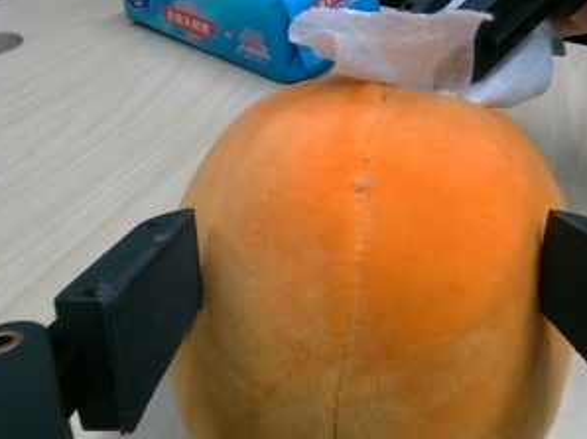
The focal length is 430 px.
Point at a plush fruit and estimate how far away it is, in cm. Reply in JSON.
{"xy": [373, 195], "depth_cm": 8.3}
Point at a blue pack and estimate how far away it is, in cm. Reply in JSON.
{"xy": [227, 10], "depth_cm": 30.1}
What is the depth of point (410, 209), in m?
0.083
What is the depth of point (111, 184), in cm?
22.8
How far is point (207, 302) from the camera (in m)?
0.091
